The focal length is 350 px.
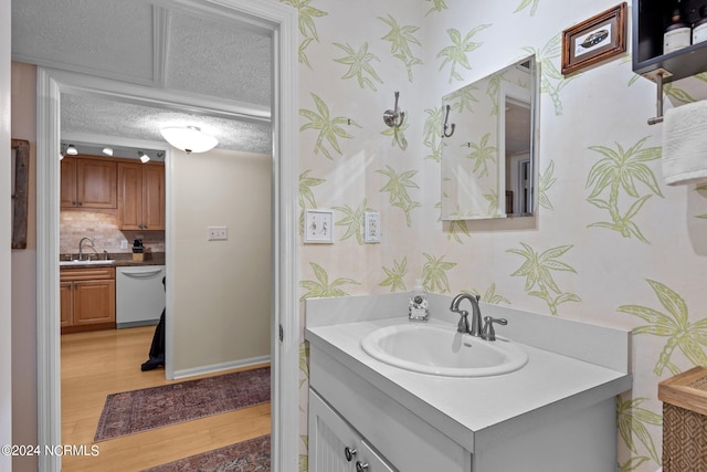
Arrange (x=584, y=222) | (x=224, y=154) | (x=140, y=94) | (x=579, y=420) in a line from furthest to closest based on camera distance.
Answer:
(x=224, y=154)
(x=140, y=94)
(x=584, y=222)
(x=579, y=420)

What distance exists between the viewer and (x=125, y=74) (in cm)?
191

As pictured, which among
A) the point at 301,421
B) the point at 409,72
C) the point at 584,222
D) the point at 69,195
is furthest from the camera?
the point at 69,195

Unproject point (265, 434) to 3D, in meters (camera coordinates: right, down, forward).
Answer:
(-0.55, 1.24, 2.16)

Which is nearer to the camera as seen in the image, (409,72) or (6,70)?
(6,70)

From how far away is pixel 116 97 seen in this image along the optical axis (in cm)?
198

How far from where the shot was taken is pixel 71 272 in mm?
4246

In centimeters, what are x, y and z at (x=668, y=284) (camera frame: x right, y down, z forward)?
(74, 11, 82)

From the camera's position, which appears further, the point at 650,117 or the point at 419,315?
the point at 419,315

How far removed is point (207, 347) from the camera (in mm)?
3230

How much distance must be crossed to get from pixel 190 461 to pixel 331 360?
1.39 meters

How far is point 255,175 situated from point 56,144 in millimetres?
1856

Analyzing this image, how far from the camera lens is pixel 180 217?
312 centimetres

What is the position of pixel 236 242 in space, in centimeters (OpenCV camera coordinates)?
(-115, 7, 341)

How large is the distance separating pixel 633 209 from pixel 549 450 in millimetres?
616

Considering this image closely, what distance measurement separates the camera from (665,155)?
0.74 metres

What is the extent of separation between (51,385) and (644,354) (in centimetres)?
233

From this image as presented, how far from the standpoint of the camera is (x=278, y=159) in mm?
1257

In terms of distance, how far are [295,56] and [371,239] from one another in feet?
2.44

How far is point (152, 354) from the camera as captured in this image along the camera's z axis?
3.30 meters

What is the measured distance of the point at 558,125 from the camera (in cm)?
104

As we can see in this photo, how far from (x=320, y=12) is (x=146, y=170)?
4516 millimetres

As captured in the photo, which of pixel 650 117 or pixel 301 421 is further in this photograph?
pixel 301 421
